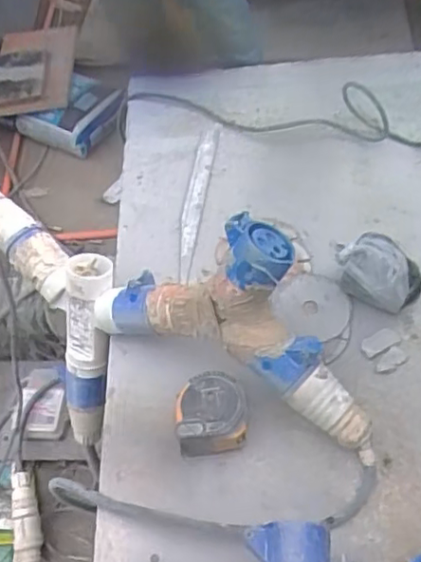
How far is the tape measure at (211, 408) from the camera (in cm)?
58.3
